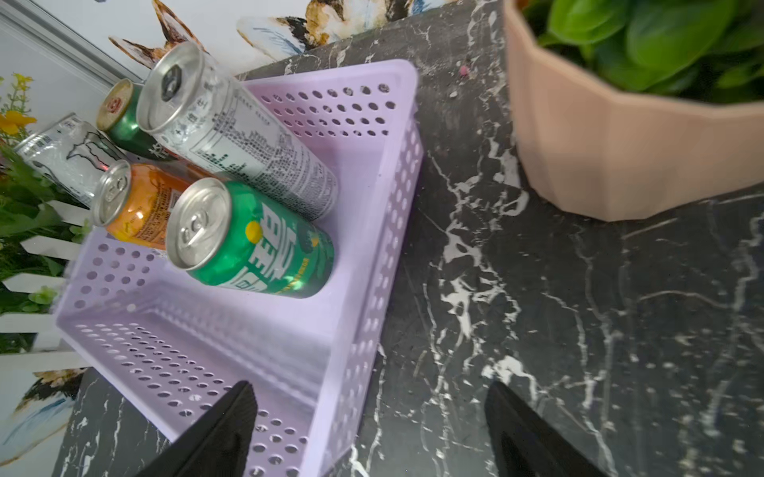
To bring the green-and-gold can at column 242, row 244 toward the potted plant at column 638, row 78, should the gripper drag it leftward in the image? no
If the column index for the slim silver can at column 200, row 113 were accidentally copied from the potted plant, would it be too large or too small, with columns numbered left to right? too large
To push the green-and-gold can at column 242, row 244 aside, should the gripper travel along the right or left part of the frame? left
